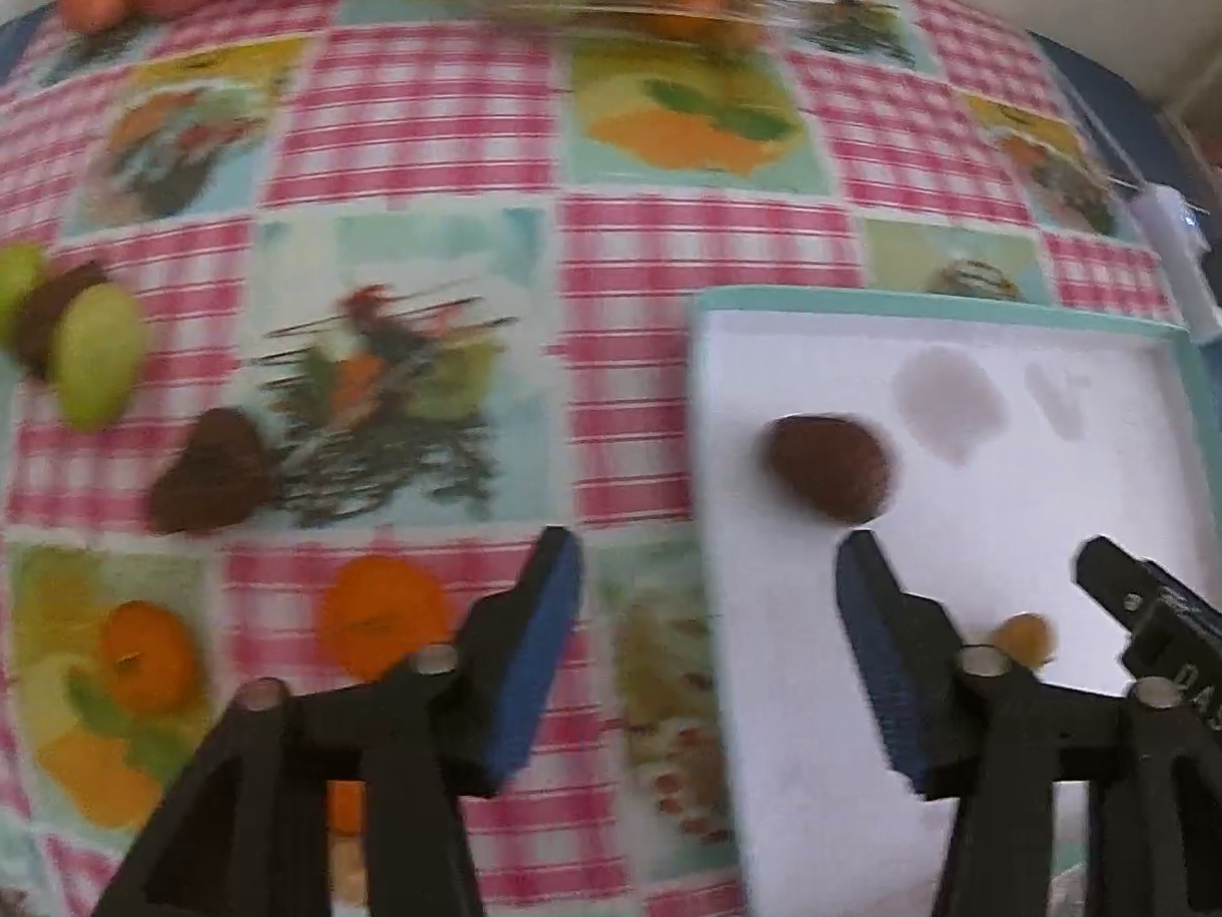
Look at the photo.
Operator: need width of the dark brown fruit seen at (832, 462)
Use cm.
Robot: 3.0 cm
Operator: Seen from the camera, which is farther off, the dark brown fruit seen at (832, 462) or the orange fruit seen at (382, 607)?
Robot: The dark brown fruit
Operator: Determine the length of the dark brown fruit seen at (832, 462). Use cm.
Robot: 4.6 cm
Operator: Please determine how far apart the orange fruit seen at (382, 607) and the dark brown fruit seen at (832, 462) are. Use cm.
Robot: 13.8 cm
